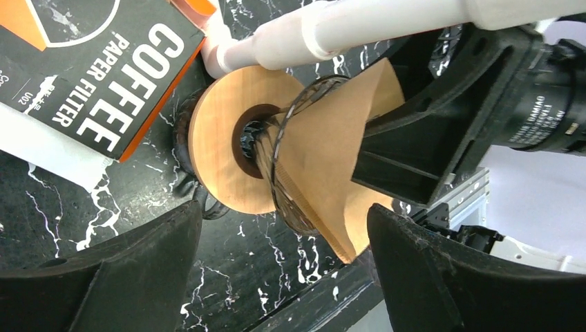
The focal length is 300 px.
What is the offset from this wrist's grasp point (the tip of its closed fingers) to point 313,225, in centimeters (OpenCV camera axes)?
(1.9, 1.8, 4.2)

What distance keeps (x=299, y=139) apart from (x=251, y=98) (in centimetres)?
7.0

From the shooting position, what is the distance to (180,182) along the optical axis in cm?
31.5

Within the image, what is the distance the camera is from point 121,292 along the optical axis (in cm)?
7.8

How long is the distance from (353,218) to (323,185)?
0.030 meters

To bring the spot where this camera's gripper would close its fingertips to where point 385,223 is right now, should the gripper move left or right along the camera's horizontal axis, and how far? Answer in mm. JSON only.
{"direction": "right", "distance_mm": 42}

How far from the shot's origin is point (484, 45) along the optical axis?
5.01 inches

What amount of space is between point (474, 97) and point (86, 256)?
0.167 meters

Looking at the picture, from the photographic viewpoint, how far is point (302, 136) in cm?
18.1

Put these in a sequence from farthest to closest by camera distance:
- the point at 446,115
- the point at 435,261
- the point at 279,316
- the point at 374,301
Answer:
1. the point at 374,301
2. the point at 279,316
3. the point at 446,115
4. the point at 435,261

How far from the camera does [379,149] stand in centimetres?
17.5

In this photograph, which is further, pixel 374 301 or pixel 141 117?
pixel 374 301

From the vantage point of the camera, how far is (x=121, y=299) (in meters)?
0.078

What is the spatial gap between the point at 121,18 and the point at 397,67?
0.205 m

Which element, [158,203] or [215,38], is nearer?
[215,38]

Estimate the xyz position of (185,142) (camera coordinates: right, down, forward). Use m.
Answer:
(-0.097, -0.025, 0.284)

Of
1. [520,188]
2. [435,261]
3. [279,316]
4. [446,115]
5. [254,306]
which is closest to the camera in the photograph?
[435,261]

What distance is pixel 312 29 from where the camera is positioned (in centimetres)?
17.0

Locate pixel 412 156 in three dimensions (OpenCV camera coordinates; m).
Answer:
(0.071, -0.007, 0.170)

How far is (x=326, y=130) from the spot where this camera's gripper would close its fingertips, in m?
0.050

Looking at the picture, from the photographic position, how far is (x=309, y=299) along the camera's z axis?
0.452m

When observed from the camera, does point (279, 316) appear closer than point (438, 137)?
No

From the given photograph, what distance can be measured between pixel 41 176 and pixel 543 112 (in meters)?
0.358

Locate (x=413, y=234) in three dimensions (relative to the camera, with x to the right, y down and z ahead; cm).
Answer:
(4.2, 2.1, 9.8)

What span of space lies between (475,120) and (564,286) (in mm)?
115

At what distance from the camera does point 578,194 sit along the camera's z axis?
1.963 ft

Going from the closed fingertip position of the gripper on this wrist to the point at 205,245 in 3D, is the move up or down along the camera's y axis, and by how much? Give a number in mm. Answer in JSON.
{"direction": "down", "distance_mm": 69}
